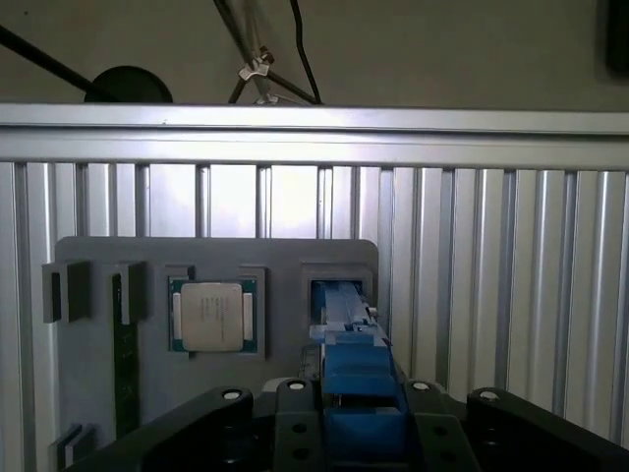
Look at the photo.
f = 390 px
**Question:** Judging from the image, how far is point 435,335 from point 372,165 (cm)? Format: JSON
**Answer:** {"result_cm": 12.0}

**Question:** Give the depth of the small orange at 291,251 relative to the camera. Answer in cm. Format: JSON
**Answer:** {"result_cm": null}

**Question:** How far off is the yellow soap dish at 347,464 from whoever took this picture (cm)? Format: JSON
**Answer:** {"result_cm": null}

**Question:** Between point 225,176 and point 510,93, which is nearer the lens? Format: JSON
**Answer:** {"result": "point 225,176"}

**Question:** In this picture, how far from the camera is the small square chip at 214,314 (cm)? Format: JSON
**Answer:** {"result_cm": 23.4}

